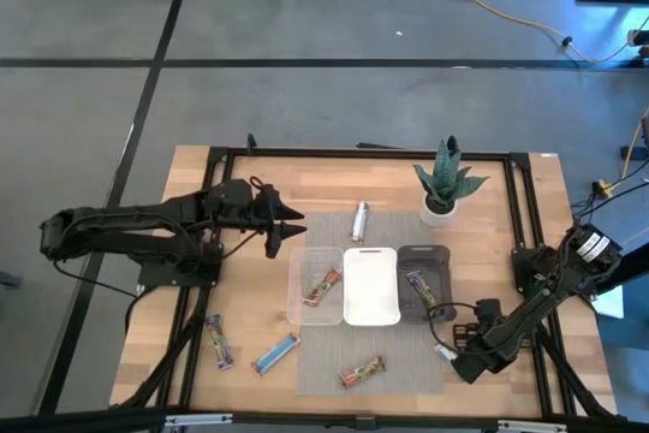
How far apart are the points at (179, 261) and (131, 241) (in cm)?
11.4
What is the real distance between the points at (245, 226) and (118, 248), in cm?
27.1
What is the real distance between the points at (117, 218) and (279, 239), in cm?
30.6
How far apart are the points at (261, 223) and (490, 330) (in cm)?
51.7
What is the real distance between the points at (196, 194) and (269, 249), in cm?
18.8
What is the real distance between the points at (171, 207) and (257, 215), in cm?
16.8
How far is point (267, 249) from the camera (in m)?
0.808
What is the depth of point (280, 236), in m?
0.808
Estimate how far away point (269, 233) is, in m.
0.810
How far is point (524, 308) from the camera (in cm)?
69.3
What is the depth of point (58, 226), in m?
0.738
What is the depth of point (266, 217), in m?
0.818
